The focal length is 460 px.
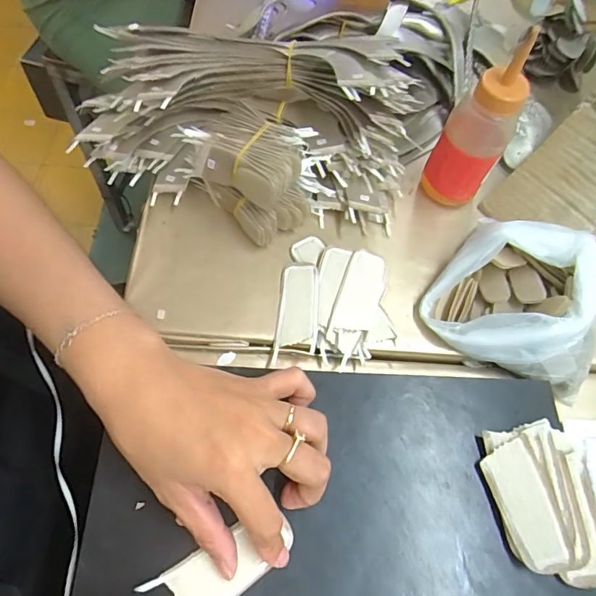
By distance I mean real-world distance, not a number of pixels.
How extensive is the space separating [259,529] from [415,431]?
127 millimetres

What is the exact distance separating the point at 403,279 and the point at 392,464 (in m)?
0.152

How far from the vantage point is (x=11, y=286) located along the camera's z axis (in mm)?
266

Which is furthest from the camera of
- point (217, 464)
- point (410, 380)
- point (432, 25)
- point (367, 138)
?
point (432, 25)

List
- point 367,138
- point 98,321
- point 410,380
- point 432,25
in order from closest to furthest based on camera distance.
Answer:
point 98,321
point 410,380
point 367,138
point 432,25

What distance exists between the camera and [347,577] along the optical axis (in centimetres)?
26.4

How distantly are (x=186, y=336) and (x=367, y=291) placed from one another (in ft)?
0.466

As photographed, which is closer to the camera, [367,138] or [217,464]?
[217,464]

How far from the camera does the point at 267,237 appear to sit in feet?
1.213

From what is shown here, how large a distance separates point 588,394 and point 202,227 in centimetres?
33.3

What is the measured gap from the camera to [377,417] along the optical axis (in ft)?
1.022

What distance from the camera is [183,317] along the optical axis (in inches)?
13.69

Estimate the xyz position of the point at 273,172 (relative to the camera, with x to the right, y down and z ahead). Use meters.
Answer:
(-0.017, -0.090, 0.330)

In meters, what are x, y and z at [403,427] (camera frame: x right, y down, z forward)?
(0.071, 0.087, 0.309)

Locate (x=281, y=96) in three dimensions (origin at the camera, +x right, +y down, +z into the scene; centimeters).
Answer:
(-1.4, -17.8, 40.6)

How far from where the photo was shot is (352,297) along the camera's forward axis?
0.355 meters

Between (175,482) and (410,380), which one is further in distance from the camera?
(410,380)

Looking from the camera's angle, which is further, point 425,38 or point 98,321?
point 425,38

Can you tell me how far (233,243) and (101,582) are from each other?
0.247 meters

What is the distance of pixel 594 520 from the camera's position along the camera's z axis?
0.903 ft

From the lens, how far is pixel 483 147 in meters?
0.352

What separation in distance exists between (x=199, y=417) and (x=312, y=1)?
1.414ft

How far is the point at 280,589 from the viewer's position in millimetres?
260
